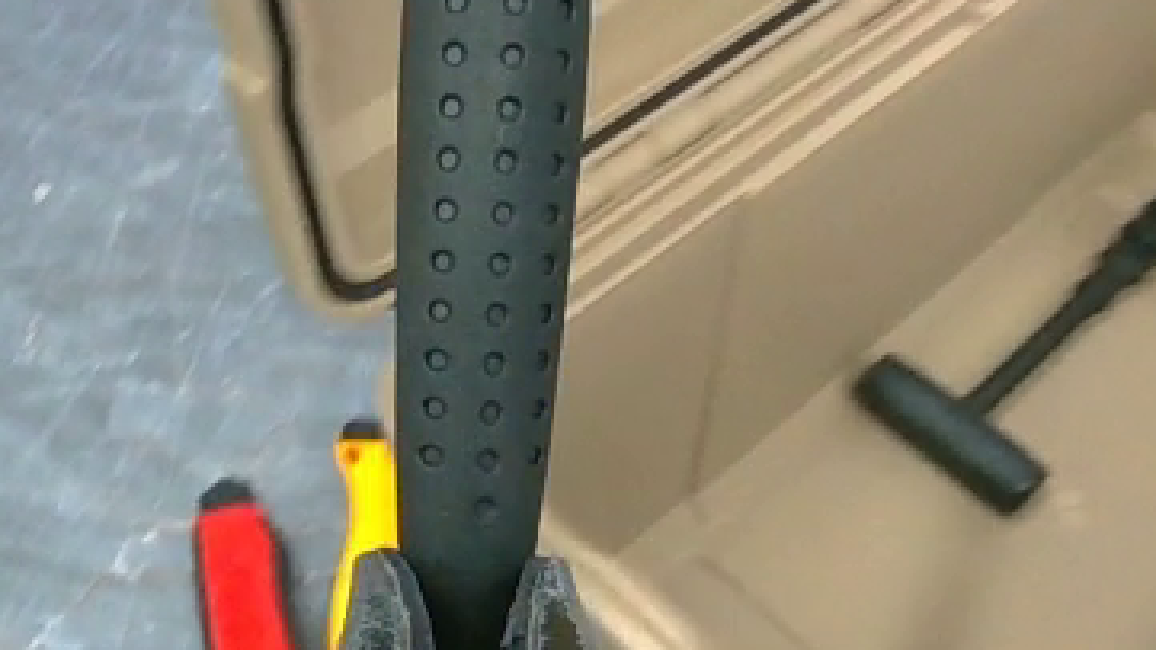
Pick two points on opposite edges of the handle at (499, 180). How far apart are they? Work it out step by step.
Physical span: about 1.9 cm
Opposite edges: (399, 175), (575, 185)
Apparent span = sqrt((575 - 399)^2 + (185 - 175)^2) = 176 px
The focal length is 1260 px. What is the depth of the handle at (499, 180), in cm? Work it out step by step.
Distance = focal length * physical span / apparent span = 1260 * 1.9 / 176 = 13.6 cm
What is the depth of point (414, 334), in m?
0.135
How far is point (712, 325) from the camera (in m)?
0.370
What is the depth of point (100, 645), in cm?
43.9
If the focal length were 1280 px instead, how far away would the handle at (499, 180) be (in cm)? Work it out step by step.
Distance = focal length * physical span / apparent span = 1280 * 1.9 / 176 = 13.8 cm
